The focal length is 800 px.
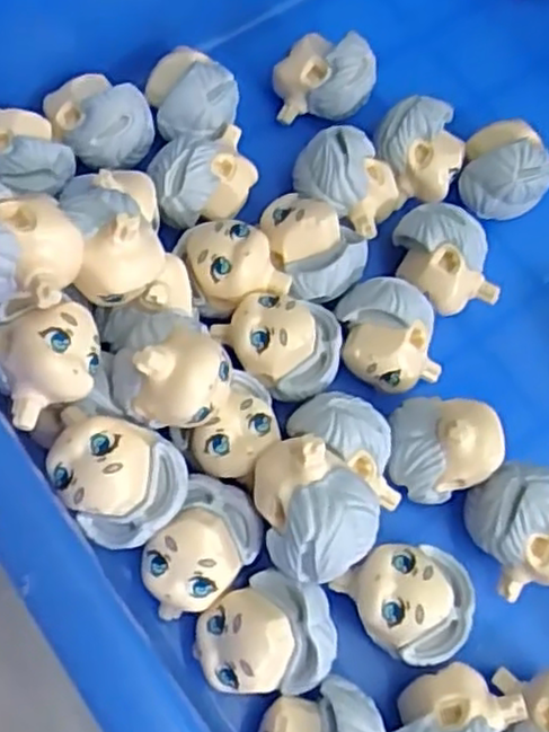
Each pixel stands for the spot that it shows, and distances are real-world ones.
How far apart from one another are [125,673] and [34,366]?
0.187 ft

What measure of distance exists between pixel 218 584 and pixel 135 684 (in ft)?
0.140

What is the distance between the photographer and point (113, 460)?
153 mm

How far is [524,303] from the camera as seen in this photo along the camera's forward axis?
0.221 m

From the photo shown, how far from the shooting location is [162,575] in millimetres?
165

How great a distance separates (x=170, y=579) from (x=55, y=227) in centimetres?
7.4

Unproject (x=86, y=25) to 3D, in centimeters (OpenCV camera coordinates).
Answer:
(-5.0, -9.1, 20.6)

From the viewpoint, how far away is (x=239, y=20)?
231 millimetres

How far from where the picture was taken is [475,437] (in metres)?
0.178

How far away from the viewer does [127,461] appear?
0.155 meters

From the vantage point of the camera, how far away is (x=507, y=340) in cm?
21.8

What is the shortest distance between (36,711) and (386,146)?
0.158 metres

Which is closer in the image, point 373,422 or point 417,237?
point 373,422

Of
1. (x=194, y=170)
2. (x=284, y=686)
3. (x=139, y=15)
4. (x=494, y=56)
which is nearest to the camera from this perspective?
(x=284, y=686)

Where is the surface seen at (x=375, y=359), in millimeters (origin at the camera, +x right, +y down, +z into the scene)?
(24, -2, 191)

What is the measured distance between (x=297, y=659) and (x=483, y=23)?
19.8cm

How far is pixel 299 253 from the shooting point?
0.638 ft

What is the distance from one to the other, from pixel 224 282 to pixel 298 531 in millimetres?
60

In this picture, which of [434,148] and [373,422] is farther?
[434,148]

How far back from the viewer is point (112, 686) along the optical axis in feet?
0.405

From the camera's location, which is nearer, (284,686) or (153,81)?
(284,686)

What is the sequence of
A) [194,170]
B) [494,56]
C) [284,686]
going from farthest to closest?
[494,56] > [194,170] > [284,686]

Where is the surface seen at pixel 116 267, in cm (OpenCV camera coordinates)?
(-3.2, -2.0, 16.0)
